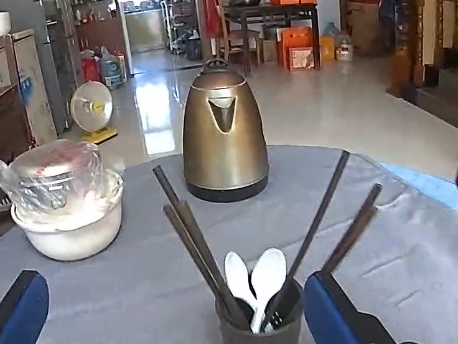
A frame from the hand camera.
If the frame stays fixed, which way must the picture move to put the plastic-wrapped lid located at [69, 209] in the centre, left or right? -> right
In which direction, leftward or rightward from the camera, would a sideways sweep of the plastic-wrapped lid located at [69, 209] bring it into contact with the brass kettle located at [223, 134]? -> rightward
